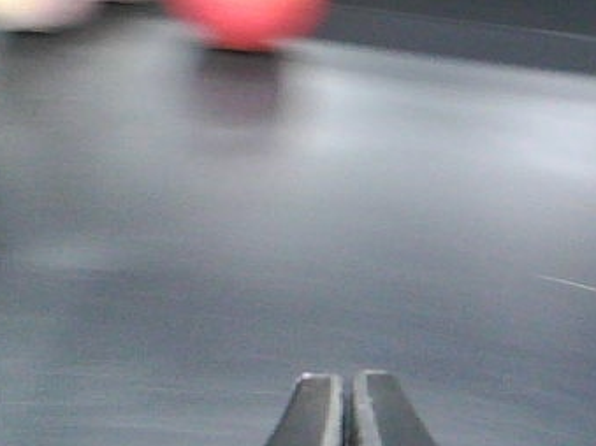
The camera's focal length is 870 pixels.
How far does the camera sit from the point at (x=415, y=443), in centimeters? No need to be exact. Roughly 10 centimeters from the viewpoint.
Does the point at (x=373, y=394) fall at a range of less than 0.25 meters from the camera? yes
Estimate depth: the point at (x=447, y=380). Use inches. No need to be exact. Somewhere near 17 inches.
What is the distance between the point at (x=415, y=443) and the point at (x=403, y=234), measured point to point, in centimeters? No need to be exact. About 44 centimeters.
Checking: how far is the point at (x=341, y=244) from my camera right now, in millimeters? It's 519 millimeters away.
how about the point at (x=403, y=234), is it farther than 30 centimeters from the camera yes
